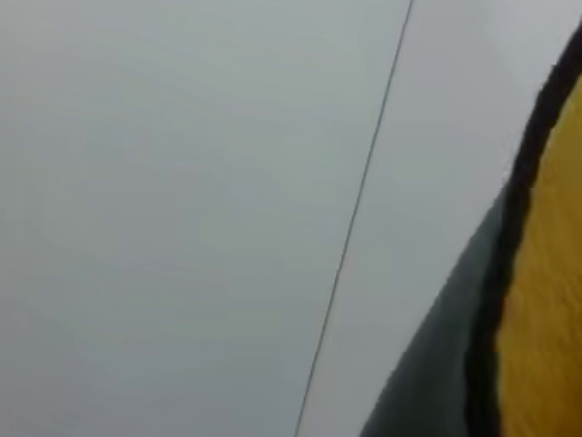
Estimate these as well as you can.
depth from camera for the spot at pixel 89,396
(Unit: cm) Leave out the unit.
46.4
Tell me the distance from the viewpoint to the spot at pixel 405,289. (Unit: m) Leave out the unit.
0.646
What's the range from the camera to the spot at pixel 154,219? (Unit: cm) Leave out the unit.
48.8
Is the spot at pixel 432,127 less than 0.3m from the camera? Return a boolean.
False
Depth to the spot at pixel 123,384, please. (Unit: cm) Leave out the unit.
47.9
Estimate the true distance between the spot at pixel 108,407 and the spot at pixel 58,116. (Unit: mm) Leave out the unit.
135
